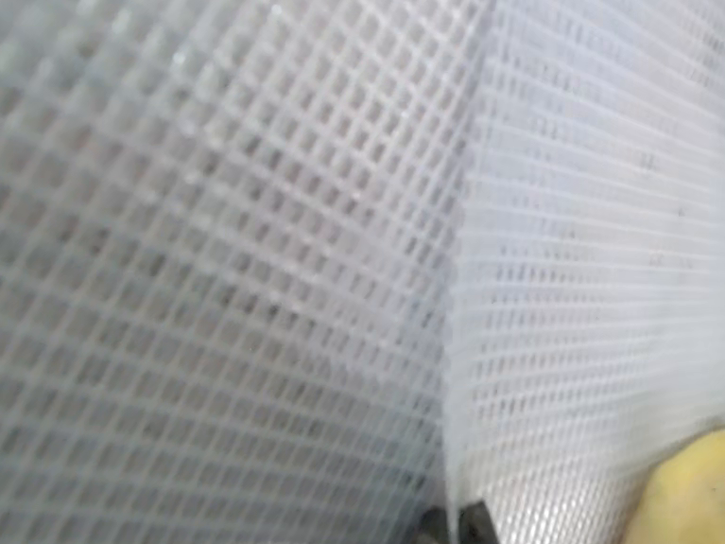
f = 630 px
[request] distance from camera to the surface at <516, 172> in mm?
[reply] The surface at <516, 172> has a depth from the camera of 85 mm.
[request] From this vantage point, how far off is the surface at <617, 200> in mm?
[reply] Seen from the camera, the surface at <617, 200> lies at a depth of 100 mm.
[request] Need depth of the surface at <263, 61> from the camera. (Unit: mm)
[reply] The surface at <263, 61> appears at a camera distance of 62 mm.
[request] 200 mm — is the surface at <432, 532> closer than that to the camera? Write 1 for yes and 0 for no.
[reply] 1
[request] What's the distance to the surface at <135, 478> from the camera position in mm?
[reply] In this image, the depth of the surface at <135, 478> is roughly 70 mm.
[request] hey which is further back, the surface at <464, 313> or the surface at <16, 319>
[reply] Given the surface at <464, 313> and the surface at <16, 319>, the farther one from the lens is the surface at <464, 313>.
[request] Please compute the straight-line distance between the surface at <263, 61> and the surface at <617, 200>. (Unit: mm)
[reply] As the crow flies, the surface at <263, 61> to the surface at <617, 200> is 65 mm.
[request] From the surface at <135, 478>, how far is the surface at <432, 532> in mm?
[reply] The surface at <135, 478> and the surface at <432, 532> are 41 mm apart.
